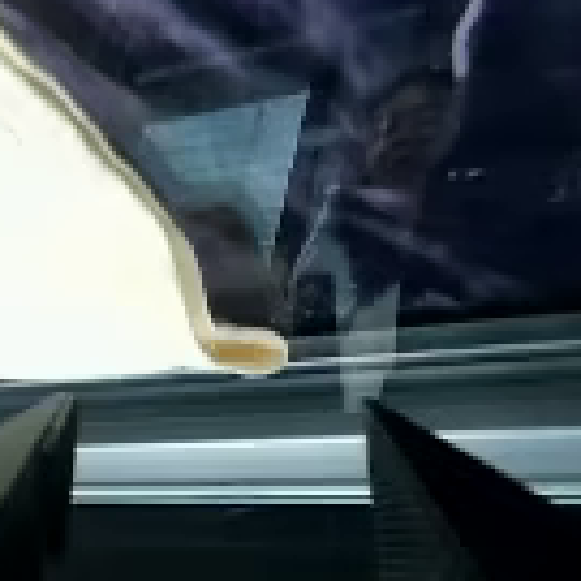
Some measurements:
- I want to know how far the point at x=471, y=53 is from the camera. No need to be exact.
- approx. 17 centimetres
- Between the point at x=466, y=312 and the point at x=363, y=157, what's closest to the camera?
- the point at x=363, y=157
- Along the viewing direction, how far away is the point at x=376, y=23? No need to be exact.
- approx. 17 centimetres
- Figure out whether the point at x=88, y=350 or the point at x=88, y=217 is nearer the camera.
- the point at x=88, y=217
